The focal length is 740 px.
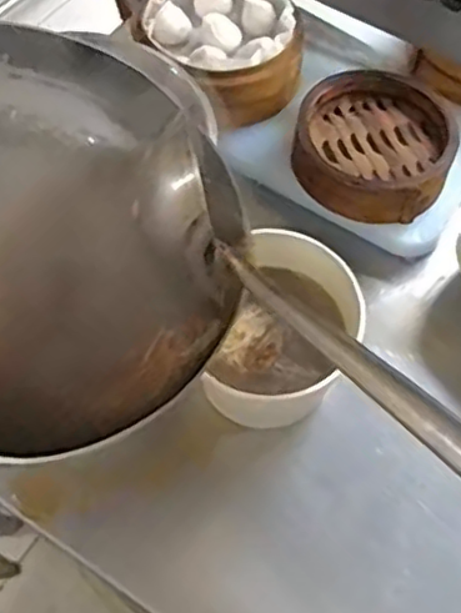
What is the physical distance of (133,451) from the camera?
616mm

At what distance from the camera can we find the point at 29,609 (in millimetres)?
1351

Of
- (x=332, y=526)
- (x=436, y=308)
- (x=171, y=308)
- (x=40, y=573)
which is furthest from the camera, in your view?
(x=40, y=573)

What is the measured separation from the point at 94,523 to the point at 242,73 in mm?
402

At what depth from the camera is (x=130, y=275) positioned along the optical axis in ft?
1.613

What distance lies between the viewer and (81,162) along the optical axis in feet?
1.792

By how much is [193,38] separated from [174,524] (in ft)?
1.472

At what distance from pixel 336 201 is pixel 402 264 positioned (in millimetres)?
88

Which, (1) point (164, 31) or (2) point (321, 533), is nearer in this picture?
(2) point (321, 533)

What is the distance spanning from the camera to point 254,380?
1.839 feet

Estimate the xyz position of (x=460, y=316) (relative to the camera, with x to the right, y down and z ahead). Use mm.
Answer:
(210, 9, 665)

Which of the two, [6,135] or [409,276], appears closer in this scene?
[6,135]

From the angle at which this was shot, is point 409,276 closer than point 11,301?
No

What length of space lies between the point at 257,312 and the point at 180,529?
0.585 feet

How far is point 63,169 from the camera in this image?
0.543m

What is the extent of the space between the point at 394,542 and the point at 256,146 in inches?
14.77

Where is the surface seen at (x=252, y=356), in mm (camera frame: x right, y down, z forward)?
(18, 36, 562)

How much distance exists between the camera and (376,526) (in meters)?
0.585

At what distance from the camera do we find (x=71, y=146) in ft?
1.786

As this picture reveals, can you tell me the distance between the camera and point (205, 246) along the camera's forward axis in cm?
40.0

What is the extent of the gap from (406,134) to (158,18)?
26.6 cm

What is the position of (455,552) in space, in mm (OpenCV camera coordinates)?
(168, 181, 563)

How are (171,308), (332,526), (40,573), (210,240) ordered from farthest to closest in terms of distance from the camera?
(40,573), (332,526), (171,308), (210,240)
